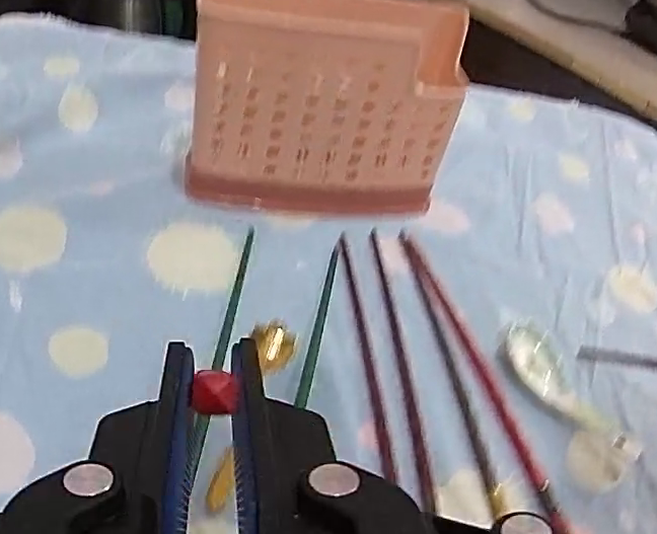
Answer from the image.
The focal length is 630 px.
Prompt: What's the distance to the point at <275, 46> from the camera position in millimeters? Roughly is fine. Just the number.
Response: 356

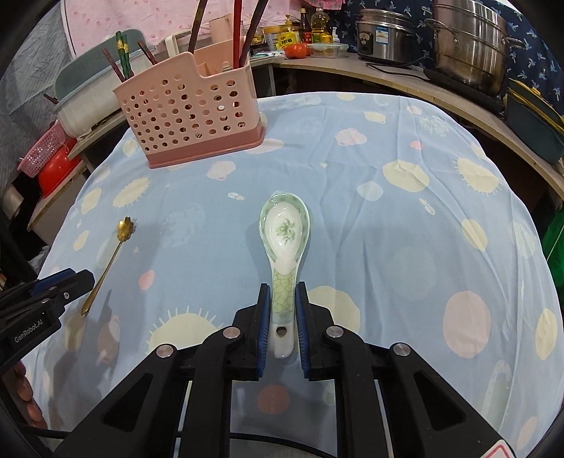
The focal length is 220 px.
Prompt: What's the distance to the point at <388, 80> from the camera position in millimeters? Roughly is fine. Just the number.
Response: 401

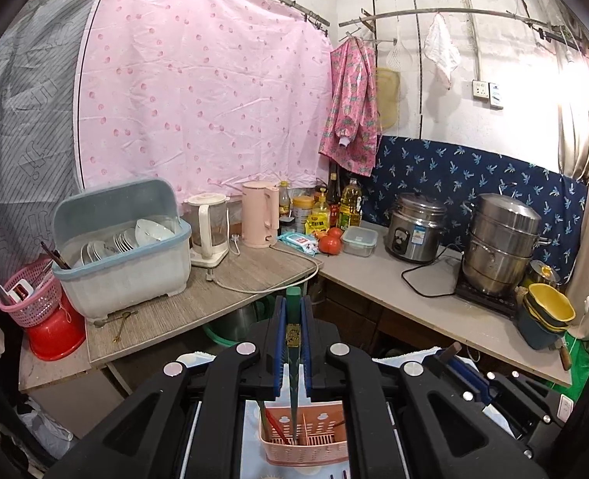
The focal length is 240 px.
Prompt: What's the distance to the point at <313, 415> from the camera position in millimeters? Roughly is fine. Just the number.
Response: 287

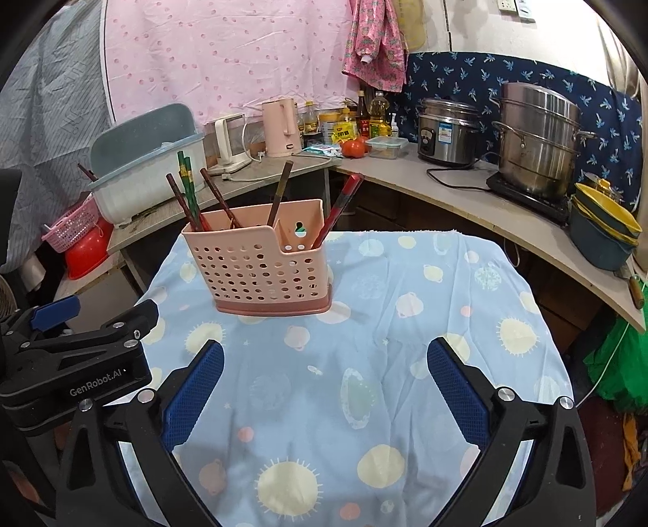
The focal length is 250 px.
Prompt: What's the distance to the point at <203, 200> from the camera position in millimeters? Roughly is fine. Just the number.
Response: 632

